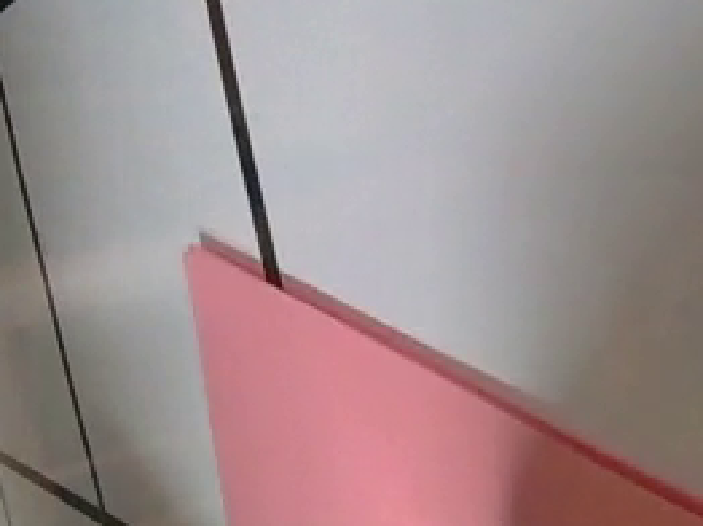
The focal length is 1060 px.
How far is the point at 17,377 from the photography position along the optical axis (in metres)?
0.254

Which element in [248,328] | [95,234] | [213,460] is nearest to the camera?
[248,328]

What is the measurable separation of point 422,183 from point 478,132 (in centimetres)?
1.0

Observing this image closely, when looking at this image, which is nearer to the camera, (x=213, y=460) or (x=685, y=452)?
(x=685, y=452)

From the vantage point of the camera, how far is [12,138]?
21.0cm

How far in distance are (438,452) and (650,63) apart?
48 millimetres

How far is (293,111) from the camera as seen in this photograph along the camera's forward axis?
4.39 inches

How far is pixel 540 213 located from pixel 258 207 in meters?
0.049

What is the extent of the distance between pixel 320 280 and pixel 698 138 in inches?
2.20

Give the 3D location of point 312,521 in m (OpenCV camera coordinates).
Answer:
(-0.004, 0.032, 0.132)

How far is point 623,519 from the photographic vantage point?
0.082 metres

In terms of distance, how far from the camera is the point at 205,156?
0.134m

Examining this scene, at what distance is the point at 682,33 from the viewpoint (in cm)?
6.6

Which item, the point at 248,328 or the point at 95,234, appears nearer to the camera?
the point at 248,328

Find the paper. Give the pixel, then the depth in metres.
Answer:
(411, 462), 0.108 metres

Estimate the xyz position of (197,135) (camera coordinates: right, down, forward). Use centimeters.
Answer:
(-1.9, -1.6, 13.4)

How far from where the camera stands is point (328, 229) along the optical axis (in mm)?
111

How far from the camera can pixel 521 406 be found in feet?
0.295
